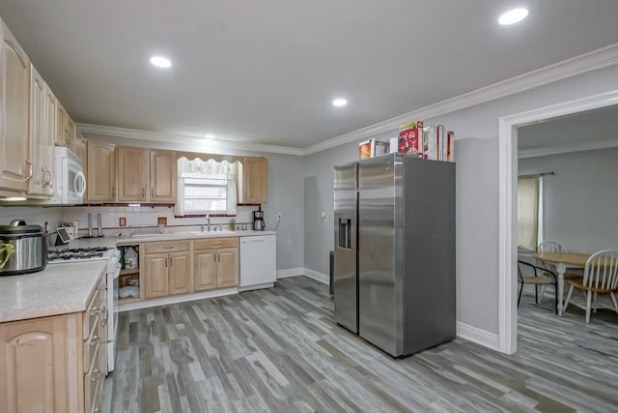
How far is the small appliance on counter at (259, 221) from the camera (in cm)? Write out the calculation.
Opposite edges: (258, 210), (259, 230)
Actual size ≈ 36.4 cm
Size in pixels = sqrt((259 - 258)^2 + (230 - 210)^2) = 20 px
Focal length ≈ 290 px
Distance from the camera = focal length * actual size / size in pixels = 290 * 36.4 / 20 = 527.8 cm
